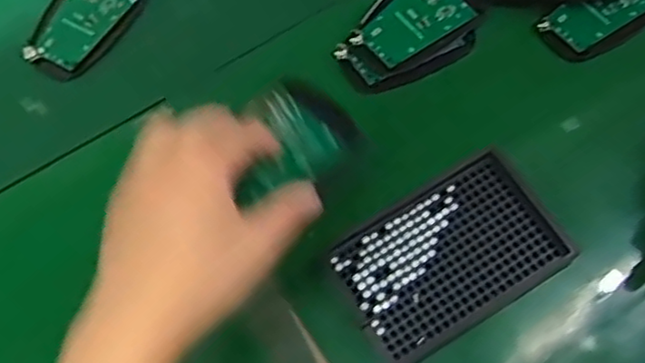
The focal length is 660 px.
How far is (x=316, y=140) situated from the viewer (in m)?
0.357

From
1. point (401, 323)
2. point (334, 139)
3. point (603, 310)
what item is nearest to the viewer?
point (334, 139)

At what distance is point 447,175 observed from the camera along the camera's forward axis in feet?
1.423

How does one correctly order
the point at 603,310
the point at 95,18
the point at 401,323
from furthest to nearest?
the point at 95,18
the point at 603,310
the point at 401,323

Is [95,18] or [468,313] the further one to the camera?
[95,18]

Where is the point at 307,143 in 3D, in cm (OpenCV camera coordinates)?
(-0.8, -2.0, 35.6)

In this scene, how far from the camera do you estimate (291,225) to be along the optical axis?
32.6 cm

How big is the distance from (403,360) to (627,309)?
16.7 centimetres

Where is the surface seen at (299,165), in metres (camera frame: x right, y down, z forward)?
(-0.012, -0.008, 0.352)

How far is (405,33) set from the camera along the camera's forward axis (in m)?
0.484

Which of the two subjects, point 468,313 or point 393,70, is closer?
point 468,313

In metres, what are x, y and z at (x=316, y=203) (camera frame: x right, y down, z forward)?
(-0.003, 0.012, 0.339)

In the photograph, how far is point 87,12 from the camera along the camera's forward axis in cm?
52.0

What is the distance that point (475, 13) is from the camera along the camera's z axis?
1.593 feet

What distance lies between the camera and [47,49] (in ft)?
1.677

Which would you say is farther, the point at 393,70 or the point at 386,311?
the point at 393,70

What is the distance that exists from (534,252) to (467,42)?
0.552 feet

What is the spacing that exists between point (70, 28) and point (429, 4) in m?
0.272

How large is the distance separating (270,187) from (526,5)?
10.44 inches

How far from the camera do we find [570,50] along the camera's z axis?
479 millimetres

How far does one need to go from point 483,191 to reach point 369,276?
0.094 metres

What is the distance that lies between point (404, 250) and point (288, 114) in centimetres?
11.9

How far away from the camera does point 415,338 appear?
0.395 metres
